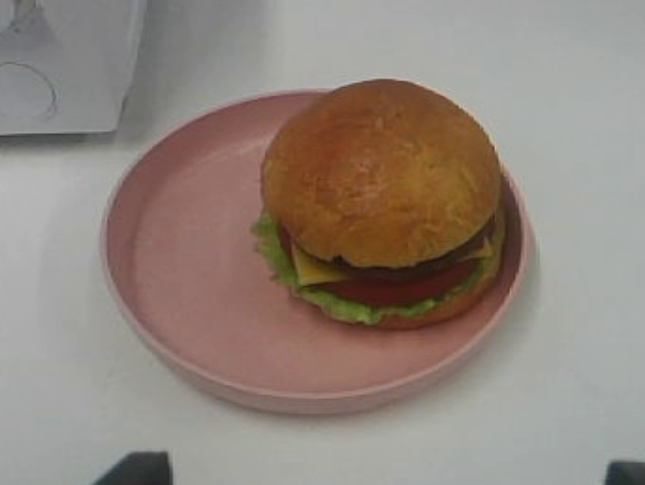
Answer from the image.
Q: Is a pink plate in the frame? (Y/N)
A: Y.
Q: What's the z-distance of the burger near (x=384, y=200) from the camera?
A: The depth is 15.4 inches.
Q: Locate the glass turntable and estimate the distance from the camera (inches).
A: I don't see a glass turntable.
Q: how far apart pixel (x=373, y=46) and pixel (x=10, y=258)
A: That's roughly 10.1 inches.
Q: Is pixel (x=469, y=484) out past 20 inches from the camera? (Y/N)
A: N.
